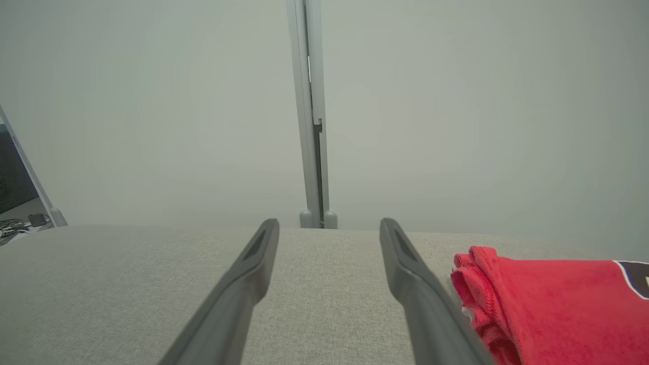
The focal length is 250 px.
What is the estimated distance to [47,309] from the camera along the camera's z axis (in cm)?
27.2

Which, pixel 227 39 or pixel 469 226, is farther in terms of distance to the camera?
pixel 469 226

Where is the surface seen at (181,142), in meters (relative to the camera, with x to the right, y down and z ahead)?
(-0.418, -0.172, 0.730)

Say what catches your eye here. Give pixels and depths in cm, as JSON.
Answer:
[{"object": "garment", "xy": [552, 303], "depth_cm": 17.3}]

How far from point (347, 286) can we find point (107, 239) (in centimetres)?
43.7

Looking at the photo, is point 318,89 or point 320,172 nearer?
point 318,89

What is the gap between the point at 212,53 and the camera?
2.030 ft

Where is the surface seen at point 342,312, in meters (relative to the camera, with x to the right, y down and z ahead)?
(0.019, 0.114, 0.255)

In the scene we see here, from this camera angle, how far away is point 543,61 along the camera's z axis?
0.513 meters

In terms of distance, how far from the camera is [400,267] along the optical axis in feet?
0.266

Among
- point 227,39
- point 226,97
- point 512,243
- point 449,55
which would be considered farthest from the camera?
point 226,97

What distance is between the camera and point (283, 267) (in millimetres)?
325

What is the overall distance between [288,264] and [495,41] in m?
0.620

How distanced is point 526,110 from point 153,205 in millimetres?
1099

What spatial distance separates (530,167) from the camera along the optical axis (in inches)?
23.84

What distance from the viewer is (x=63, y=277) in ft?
1.077

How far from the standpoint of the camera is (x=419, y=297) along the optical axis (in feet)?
0.233

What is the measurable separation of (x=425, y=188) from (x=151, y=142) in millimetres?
808
